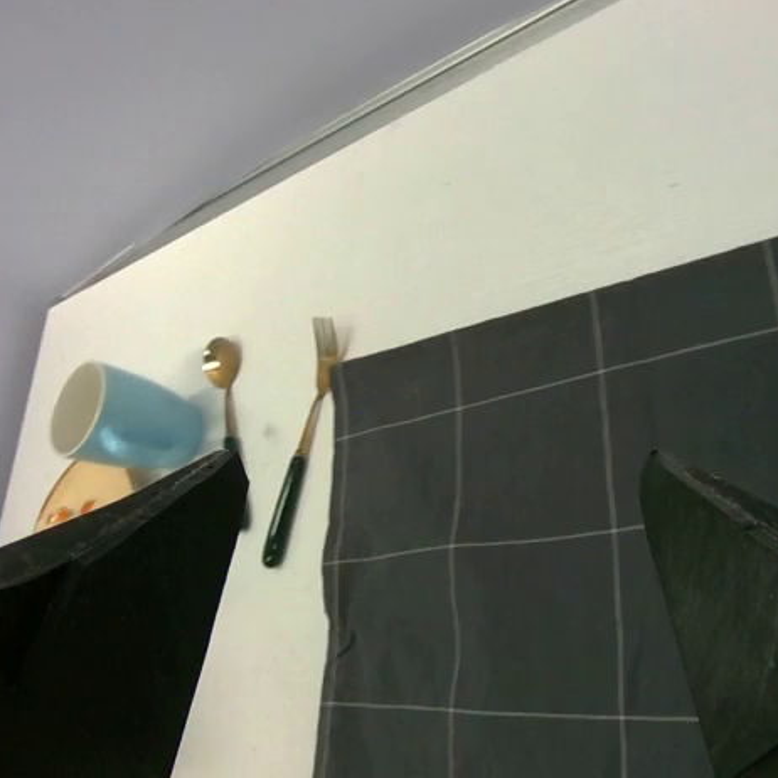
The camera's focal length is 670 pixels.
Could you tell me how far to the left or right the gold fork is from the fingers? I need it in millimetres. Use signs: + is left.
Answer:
+116
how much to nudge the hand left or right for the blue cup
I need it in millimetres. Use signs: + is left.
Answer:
+254
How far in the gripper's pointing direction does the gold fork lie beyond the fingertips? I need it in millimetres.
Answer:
152
